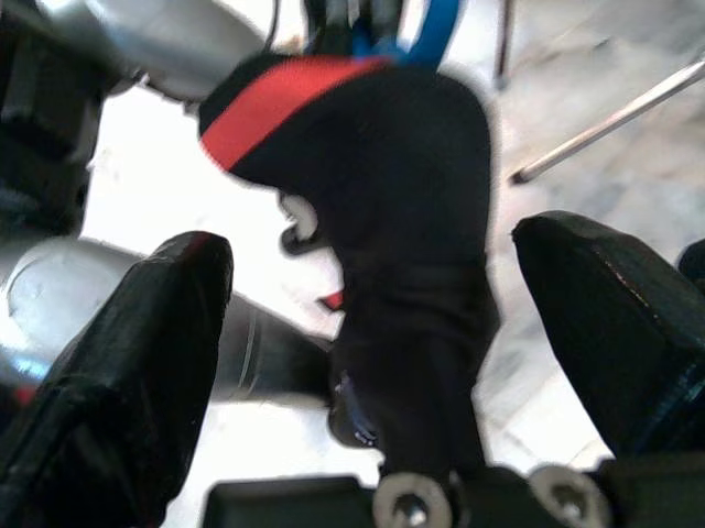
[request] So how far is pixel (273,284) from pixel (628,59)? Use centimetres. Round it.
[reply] 86 centimetres
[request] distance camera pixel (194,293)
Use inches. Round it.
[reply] 3 inches or so.
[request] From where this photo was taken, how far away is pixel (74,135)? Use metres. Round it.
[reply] Pixel (74,135) sits about 0.28 metres away.
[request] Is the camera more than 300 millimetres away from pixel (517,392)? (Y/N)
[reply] Y
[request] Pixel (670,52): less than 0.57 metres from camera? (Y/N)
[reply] N
